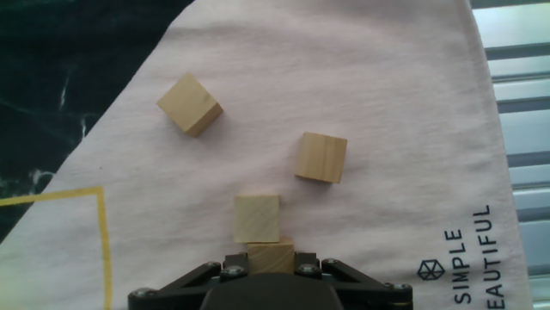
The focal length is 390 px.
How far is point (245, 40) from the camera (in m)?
0.291
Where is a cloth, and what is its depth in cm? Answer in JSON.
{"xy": [386, 102], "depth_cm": 28.6}
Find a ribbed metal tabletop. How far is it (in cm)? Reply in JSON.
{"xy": [516, 95], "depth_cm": 28.8}
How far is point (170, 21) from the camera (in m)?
0.293
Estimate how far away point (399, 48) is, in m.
0.288
